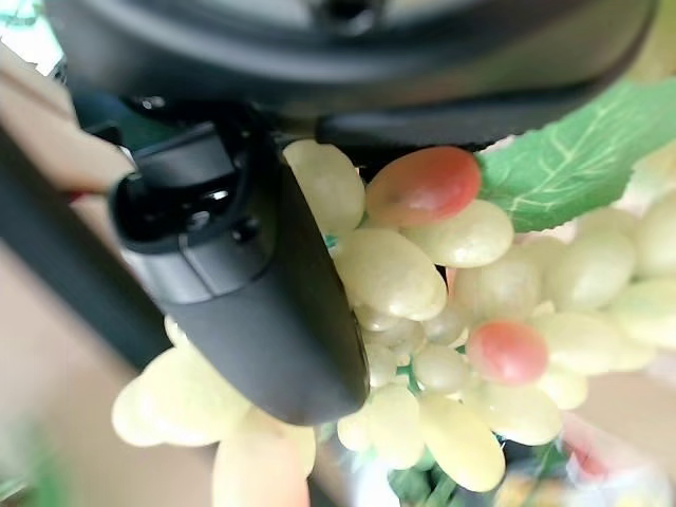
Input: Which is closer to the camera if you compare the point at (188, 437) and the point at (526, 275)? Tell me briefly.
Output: The point at (188, 437).
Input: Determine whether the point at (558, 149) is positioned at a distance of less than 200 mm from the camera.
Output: yep
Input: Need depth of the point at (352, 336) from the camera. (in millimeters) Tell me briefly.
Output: 84 mm.
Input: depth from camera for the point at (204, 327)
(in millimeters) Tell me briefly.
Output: The depth is 65 mm.
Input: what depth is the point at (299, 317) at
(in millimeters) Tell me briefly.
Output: The depth is 66 mm.
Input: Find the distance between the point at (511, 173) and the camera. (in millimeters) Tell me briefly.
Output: Depth: 93 mm.
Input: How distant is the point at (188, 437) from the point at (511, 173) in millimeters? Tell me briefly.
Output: Around 115 mm, point to point.
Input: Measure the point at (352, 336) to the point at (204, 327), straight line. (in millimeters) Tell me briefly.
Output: It's about 37 mm.
